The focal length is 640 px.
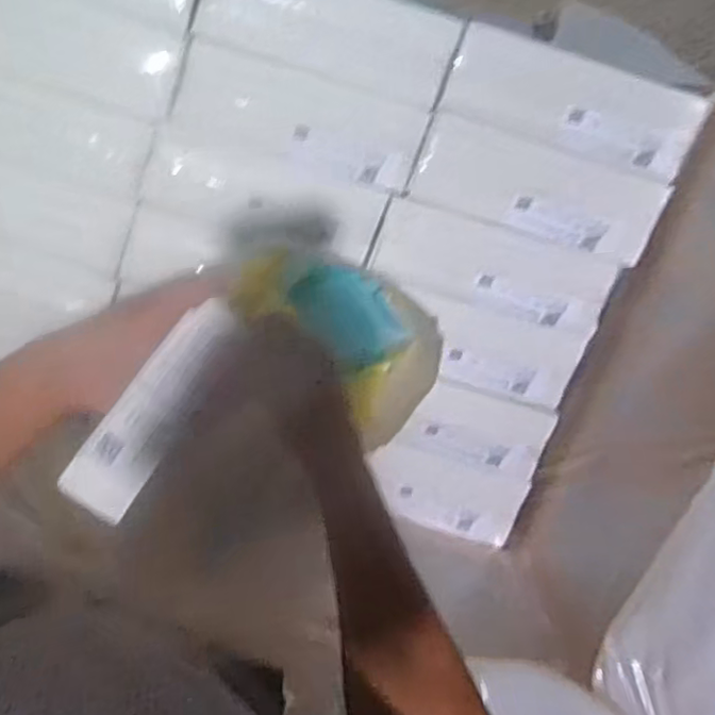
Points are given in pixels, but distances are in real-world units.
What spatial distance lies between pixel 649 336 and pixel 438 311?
260 mm

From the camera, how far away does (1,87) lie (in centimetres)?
67.8

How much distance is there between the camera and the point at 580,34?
0.934 m

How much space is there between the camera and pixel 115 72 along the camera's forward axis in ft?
2.390

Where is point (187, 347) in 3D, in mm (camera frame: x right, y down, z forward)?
(-130, -11, 463)

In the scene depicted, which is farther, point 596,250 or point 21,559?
point 596,250

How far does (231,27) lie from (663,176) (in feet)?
1.884

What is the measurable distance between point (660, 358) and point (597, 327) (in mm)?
80

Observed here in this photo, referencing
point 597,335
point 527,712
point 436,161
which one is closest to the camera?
point 527,712

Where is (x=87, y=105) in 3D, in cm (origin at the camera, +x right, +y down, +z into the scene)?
(-34.5, -32.4, 73.0)

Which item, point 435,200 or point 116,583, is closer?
point 116,583

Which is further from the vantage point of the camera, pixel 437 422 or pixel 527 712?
pixel 437 422

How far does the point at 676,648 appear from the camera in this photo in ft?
2.403

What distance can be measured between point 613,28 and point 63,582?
953 mm

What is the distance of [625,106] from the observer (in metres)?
0.847

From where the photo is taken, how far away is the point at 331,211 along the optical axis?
2.732 ft

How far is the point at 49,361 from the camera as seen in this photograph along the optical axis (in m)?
0.407

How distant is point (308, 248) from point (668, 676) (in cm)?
57.7

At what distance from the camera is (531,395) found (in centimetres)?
96.7

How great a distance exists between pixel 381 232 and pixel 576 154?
255mm

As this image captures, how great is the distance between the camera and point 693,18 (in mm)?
1464

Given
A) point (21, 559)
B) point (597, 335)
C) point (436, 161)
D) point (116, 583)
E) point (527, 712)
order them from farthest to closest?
1. point (597, 335)
2. point (436, 161)
3. point (527, 712)
4. point (116, 583)
5. point (21, 559)

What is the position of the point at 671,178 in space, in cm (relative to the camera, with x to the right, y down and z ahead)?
(37.8, -23.8, 89.0)
